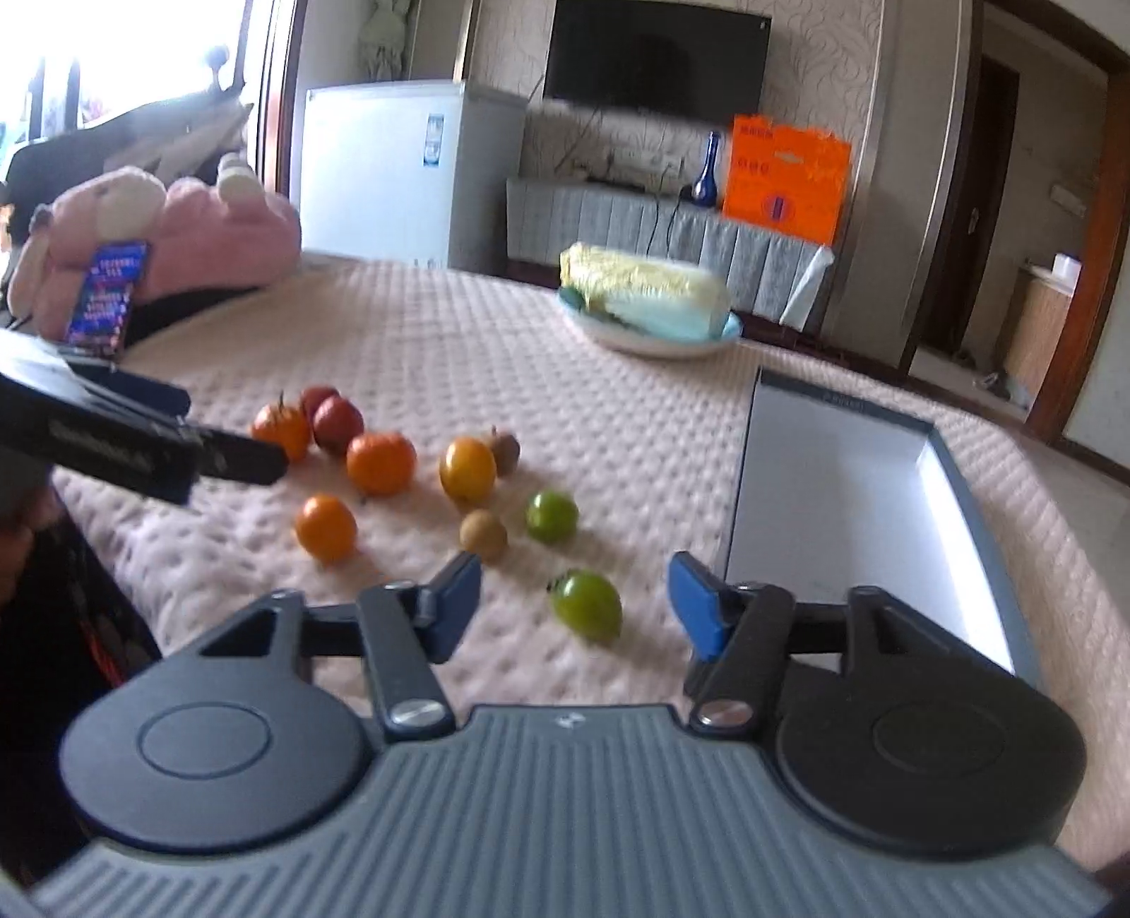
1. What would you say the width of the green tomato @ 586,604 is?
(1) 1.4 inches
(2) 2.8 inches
(1)
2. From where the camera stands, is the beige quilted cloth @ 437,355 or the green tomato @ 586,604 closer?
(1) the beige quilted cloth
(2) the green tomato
(2)
